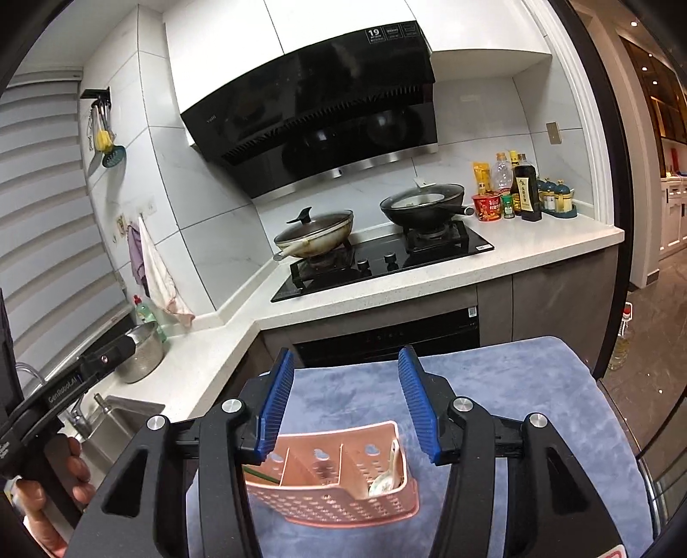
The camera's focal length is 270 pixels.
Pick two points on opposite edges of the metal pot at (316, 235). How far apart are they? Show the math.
True span ≈ 29.0 cm
Opposite edges: (277, 236), (352, 226)
Span in pixels = √((352 - 277)² + (236 - 226)²) = 76 px
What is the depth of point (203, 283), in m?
0.80
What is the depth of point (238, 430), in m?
0.07
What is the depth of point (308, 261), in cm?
104.4
